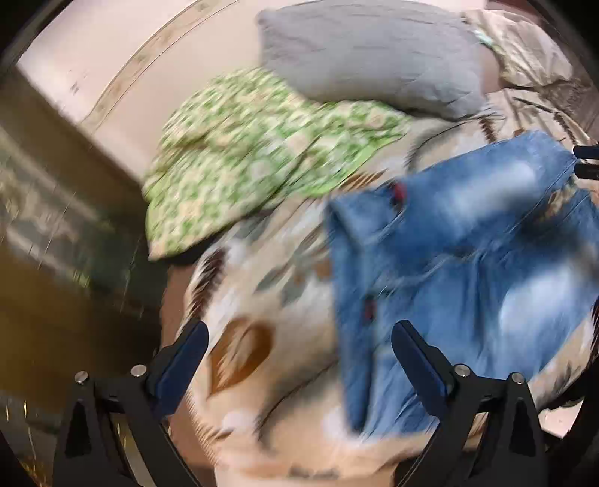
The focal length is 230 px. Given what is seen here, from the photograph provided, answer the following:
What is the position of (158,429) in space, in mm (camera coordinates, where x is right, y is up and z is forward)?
(-37, -46, 39)

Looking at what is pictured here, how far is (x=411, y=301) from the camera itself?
25.5 centimetres

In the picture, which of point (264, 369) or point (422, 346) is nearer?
point (422, 346)

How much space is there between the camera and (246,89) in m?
0.425

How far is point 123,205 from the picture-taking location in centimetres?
74.4

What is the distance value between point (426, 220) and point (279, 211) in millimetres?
268

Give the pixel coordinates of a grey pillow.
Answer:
(371, 53)

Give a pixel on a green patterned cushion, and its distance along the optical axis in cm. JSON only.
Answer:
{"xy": [255, 150], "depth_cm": 41.5}

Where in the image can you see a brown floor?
(56, 300)

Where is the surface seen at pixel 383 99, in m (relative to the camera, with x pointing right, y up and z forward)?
(0.190, 0.353, 0.402)

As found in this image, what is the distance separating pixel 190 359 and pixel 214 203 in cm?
40.7

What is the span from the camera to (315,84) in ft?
1.340

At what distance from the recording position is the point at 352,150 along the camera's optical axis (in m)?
0.427

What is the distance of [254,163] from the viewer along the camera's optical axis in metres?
0.415

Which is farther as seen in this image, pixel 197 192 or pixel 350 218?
pixel 197 192

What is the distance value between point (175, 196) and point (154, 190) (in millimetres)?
122

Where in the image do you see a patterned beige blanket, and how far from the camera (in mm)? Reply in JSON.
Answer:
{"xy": [262, 300], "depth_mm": 378}

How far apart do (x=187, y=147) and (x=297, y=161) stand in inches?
11.75

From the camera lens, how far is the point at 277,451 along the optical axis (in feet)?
0.818

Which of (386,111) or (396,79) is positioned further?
(386,111)

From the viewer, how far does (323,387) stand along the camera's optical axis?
0.271 meters
